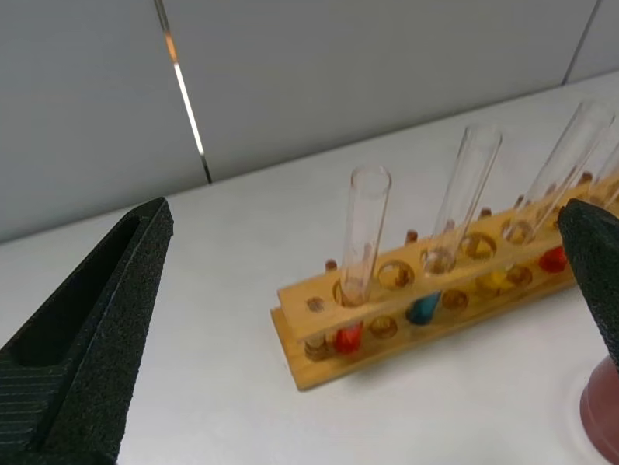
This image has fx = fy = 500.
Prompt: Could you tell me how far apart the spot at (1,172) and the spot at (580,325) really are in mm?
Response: 476mm

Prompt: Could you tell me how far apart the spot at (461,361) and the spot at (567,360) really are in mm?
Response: 78mm

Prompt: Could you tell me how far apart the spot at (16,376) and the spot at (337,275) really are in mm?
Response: 242mm

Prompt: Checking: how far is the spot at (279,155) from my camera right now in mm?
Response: 507mm

